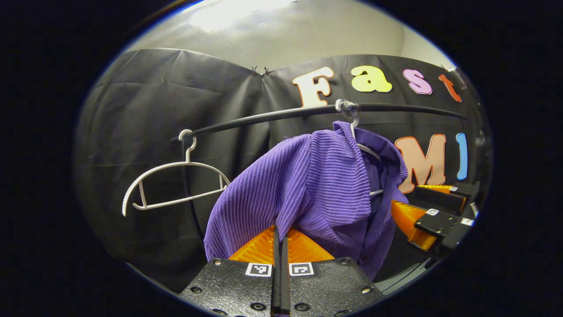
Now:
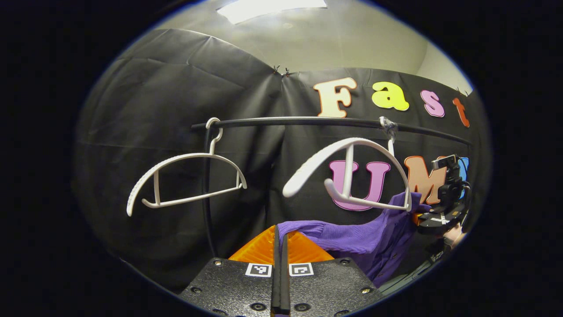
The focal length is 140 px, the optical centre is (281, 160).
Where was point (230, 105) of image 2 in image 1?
[211, 113]
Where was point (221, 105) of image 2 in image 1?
[201, 113]
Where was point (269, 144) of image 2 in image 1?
[255, 144]
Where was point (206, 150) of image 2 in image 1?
[184, 159]
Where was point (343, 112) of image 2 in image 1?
[324, 102]
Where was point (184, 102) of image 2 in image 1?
[166, 117]
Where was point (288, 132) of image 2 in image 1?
[273, 130]
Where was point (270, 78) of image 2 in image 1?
[248, 80]
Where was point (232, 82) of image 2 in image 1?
[209, 90]
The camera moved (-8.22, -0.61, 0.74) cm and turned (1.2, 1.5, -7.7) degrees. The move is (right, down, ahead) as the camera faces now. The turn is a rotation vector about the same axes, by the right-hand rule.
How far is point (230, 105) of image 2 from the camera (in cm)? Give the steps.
Same point in image 1: (211, 113)
Lens distortion: too large to triangulate
Estimated depth ≈ 54.5 cm
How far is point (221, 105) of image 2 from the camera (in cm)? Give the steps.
Same point in image 1: (201, 113)
Lens distortion: too large to triangulate
Estimated depth ≈ 50.5 cm
